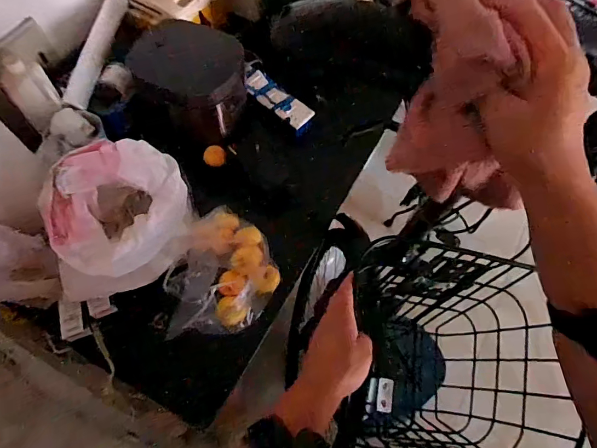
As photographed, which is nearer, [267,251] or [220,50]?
[267,251]

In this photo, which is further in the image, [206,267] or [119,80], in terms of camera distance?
[119,80]

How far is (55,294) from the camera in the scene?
1.03 meters

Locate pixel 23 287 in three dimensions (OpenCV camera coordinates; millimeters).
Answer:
(-641, 149, 945)

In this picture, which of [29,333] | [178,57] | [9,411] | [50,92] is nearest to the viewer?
[9,411]

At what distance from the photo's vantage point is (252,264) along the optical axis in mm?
1031

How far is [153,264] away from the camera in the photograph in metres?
1.07

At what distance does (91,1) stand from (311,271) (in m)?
1.06

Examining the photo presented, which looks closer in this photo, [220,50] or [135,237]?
[135,237]

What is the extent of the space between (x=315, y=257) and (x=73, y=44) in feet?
3.25

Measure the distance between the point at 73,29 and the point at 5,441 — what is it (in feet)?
3.70

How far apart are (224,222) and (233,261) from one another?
11.1 cm

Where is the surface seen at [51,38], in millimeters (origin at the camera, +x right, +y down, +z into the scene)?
(-726, -545, 1192)

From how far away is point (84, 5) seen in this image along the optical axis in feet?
4.05

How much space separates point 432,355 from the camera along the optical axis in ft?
2.29

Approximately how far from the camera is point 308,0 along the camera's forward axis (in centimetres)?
129.7

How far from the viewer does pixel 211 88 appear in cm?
130.4

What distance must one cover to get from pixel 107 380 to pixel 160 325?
0.17 meters

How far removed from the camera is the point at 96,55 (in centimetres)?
124.5

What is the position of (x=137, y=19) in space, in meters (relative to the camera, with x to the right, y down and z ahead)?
(-0.521, -0.659, 1.309)

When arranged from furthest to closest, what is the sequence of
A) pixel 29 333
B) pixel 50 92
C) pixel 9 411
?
1. pixel 50 92
2. pixel 29 333
3. pixel 9 411

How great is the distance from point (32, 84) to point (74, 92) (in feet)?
0.35

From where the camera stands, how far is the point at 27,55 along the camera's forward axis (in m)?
1.14
